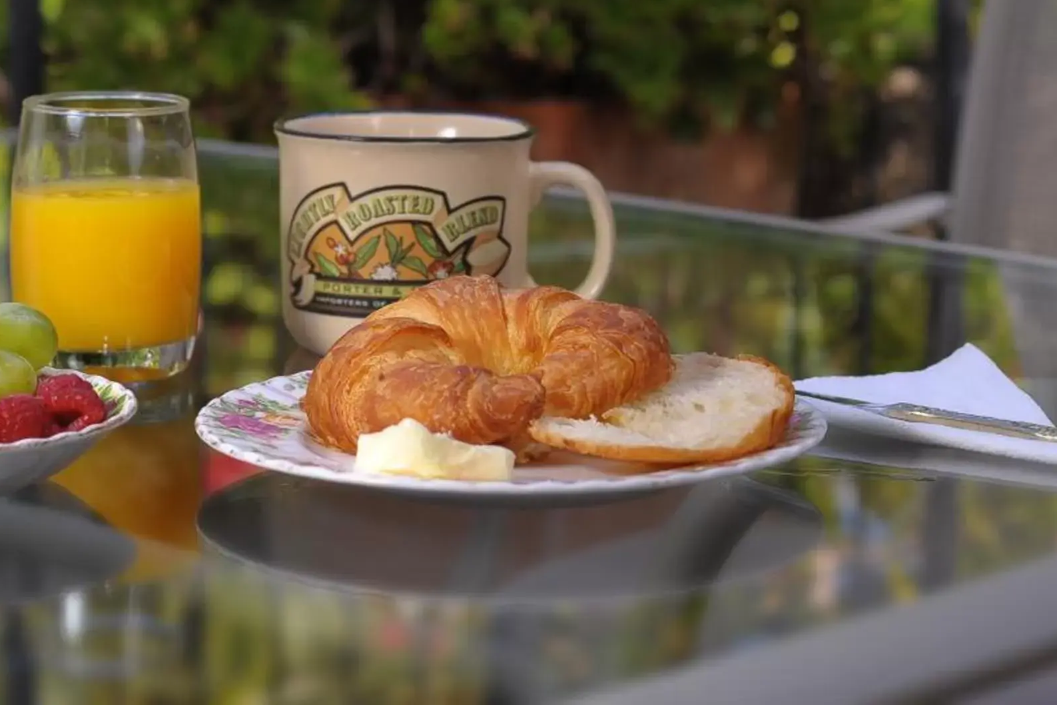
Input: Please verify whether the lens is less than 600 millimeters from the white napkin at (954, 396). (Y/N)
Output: N
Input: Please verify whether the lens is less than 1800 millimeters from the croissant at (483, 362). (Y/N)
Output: Y
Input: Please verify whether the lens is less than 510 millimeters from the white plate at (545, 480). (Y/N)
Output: N
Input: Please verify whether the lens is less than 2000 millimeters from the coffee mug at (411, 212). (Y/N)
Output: Y
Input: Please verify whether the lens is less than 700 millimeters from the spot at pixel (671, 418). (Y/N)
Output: N
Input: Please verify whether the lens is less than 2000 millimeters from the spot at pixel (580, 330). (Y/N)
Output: Y
